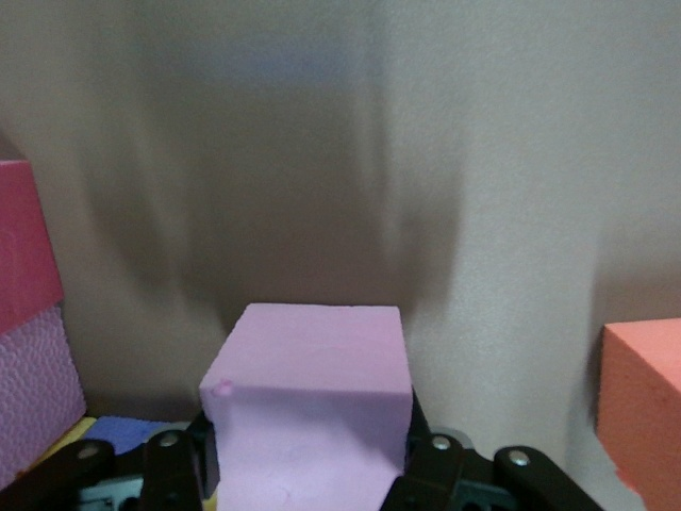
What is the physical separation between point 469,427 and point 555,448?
4.1 centimetres

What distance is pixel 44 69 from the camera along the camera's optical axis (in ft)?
0.494

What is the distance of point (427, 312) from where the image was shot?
171 millimetres

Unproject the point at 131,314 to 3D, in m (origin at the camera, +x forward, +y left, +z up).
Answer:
(0.181, 0.094, -0.024)

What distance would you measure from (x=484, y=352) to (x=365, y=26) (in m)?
0.135

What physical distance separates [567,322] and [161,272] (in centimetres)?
17.0

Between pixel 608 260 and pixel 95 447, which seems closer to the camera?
pixel 95 447

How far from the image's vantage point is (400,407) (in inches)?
4.47

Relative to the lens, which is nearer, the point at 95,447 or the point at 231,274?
the point at 95,447

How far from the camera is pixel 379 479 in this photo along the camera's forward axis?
0.120 metres

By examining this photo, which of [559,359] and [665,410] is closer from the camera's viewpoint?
[665,410]

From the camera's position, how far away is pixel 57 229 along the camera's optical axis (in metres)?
0.171

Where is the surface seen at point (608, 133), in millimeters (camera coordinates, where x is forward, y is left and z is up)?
(144, -93, 45)

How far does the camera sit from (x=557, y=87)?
141 mm

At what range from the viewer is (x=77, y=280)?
0.584 ft

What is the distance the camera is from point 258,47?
5.64 inches

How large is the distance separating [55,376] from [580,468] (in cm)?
24.3

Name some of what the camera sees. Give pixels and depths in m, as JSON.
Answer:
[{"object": "red block", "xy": [23, 243], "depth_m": 0.160}, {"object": "light pink block", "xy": [311, 409], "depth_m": 0.115}]
